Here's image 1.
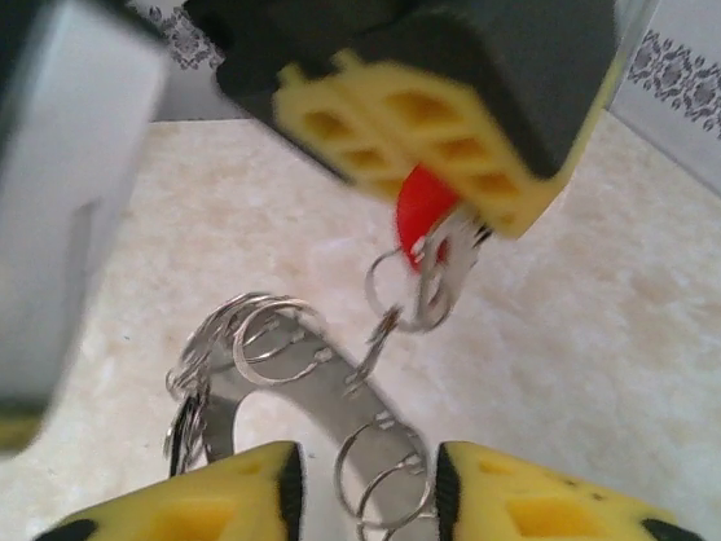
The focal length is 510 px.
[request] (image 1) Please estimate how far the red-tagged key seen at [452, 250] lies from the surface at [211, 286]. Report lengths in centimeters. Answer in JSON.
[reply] {"value_cm": 33.1}
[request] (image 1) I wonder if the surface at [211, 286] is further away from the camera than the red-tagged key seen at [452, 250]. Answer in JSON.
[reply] {"value": true}
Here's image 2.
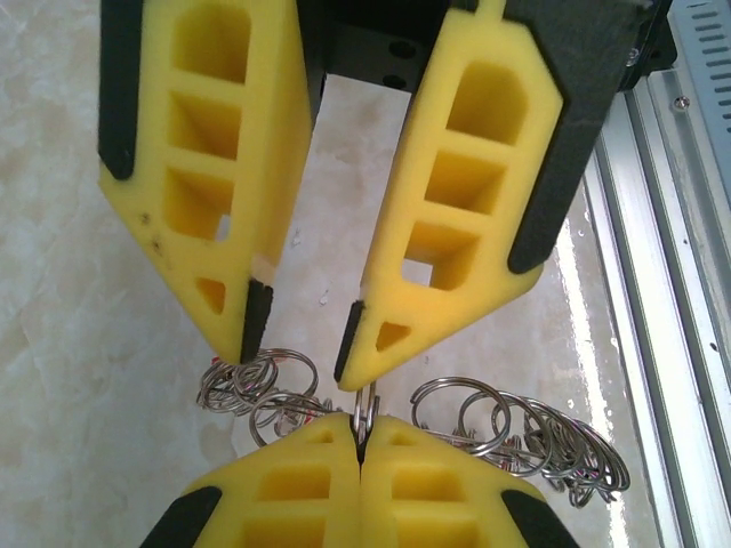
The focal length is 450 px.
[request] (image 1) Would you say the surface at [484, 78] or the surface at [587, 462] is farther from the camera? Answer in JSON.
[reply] {"value": "surface at [587, 462]"}
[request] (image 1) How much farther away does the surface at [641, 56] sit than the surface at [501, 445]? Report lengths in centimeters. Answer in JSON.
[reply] {"value_cm": 39.9}
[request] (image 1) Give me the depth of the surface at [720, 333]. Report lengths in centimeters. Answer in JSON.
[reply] {"value_cm": 41.7}
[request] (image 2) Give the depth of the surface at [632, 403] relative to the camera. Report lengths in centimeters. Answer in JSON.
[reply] {"value_cm": 28.4}
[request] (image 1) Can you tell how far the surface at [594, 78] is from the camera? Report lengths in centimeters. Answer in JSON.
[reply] {"value_cm": 8.4}
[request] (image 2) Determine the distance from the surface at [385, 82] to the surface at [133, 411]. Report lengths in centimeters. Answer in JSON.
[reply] {"value_cm": 31.2}
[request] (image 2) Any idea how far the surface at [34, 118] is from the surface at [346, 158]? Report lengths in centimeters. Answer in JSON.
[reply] {"value_cm": 30.0}
